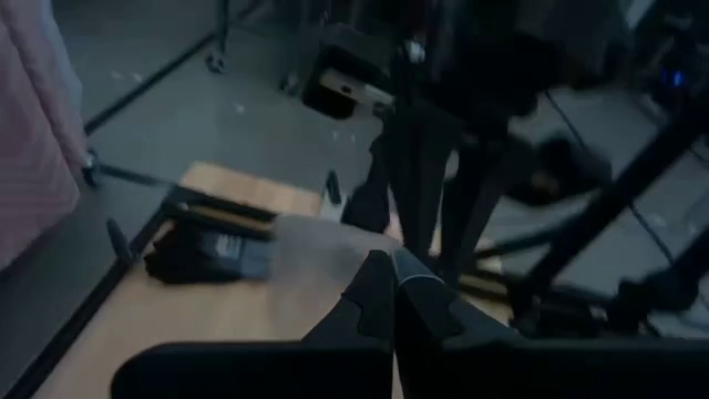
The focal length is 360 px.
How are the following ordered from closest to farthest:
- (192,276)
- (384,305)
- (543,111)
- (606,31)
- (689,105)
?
(384,305) < (606,31) < (689,105) < (192,276) < (543,111)

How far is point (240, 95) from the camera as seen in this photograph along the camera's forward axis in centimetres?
255.5

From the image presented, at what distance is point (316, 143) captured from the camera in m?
2.35

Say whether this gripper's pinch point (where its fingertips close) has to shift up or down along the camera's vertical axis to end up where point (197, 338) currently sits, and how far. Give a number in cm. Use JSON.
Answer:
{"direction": "down", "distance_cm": 18.6}

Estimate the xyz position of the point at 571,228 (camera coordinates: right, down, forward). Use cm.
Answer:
(36.5, 4.4, 60.5)

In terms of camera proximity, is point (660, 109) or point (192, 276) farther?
point (660, 109)

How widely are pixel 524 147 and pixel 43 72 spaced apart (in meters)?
1.35

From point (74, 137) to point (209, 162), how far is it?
29.07 inches

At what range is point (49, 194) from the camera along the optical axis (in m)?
1.14

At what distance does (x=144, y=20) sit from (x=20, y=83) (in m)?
2.62

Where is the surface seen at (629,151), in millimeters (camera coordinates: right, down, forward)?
(2868, -541, 3723)

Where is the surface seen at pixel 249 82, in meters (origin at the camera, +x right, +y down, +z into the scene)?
(-0.815, -0.917, 2.726)

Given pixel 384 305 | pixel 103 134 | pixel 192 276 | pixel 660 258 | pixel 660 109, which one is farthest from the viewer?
pixel 660 109

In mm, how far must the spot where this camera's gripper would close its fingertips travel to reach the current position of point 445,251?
96

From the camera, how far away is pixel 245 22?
358.2 centimetres

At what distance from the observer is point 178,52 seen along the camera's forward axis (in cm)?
278.5

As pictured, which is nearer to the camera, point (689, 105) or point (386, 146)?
point (386, 146)

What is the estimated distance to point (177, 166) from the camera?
185.7cm

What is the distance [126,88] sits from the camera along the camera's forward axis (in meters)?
2.26

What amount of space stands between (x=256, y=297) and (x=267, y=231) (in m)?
0.14

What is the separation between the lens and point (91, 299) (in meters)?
0.52

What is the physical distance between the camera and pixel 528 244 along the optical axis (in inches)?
25.09

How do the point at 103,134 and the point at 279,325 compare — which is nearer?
the point at 279,325

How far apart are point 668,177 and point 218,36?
4370 millimetres

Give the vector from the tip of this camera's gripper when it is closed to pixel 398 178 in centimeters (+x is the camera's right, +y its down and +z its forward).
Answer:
(1.3, -3.2, 8.8)

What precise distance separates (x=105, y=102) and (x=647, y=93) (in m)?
6.73

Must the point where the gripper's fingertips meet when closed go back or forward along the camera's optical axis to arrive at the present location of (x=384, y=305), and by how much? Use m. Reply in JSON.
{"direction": "back", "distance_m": 0.038}
